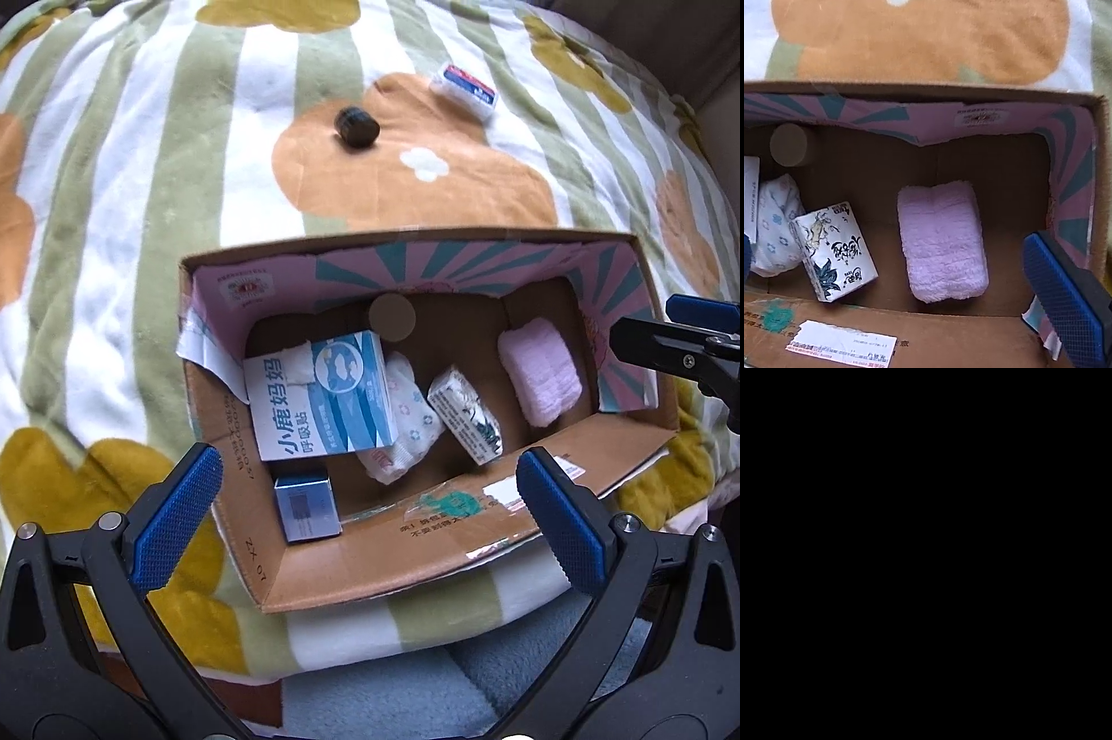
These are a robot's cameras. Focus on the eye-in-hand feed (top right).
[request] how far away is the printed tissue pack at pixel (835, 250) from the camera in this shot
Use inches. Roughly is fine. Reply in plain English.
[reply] The z-distance from the camera to the printed tissue pack at pixel (835, 250) is 8 inches.
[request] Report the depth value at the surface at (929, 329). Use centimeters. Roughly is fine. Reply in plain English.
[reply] The camera is separated from the surface at (929, 329) by 20 centimeters.
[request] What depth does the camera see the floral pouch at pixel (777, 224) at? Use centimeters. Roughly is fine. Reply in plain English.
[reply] The camera is separated from the floral pouch at pixel (777, 224) by 21 centimeters.
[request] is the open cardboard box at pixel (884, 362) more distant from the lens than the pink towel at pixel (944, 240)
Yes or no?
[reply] No.
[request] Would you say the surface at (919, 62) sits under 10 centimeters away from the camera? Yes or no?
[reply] No.
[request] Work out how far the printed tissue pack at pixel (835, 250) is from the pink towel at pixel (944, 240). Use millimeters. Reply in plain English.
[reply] The printed tissue pack at pixel (835, 250) and the pink towel at pixel (944, 240) are 69 millimeters apart.
